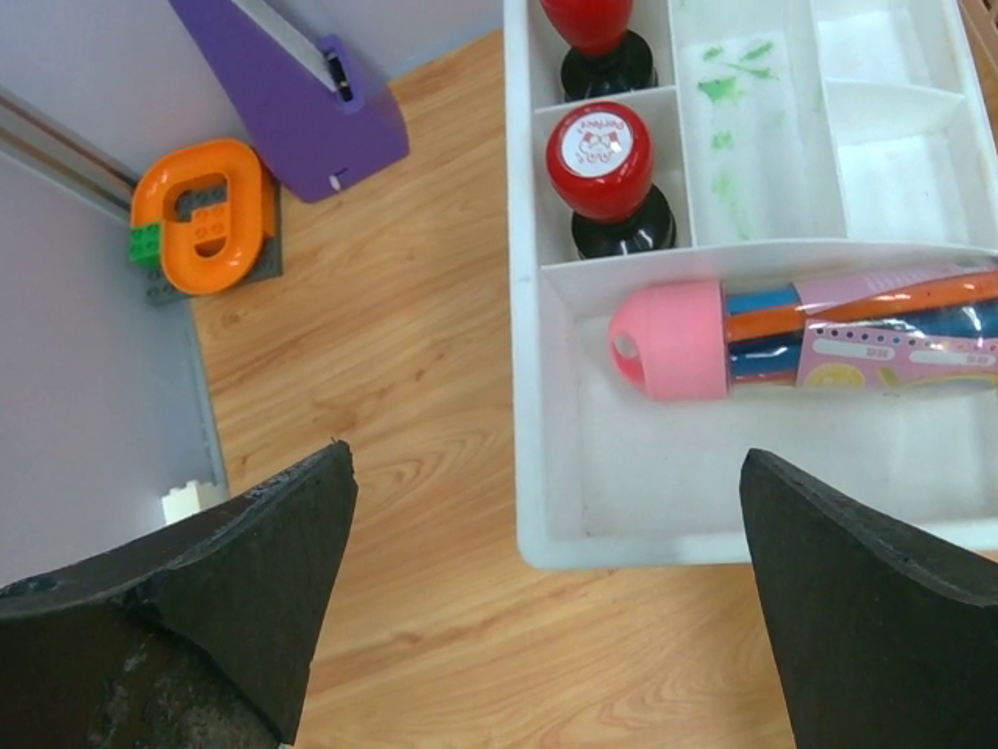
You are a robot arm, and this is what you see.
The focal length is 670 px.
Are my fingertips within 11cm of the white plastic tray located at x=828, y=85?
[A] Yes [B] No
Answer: B
